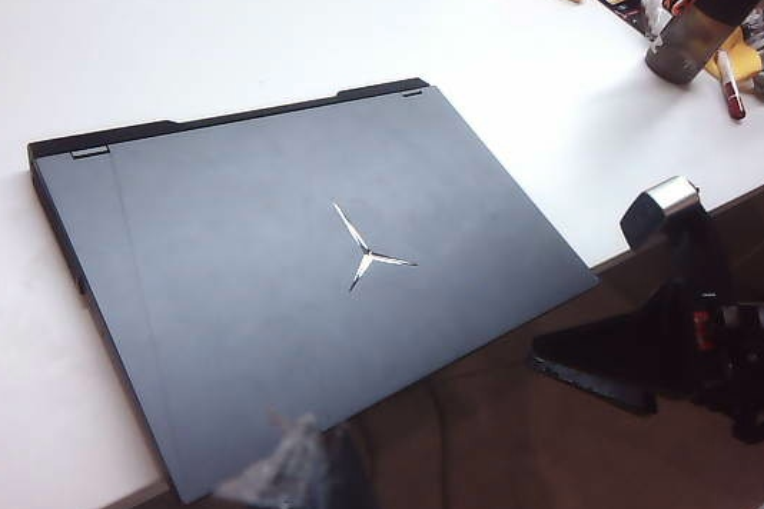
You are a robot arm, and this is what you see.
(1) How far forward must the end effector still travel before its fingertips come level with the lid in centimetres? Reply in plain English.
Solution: Roughly 30.7 cm ahead of the tips.
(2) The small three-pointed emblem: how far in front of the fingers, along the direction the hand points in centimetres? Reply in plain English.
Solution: Close to 33.3 cm.
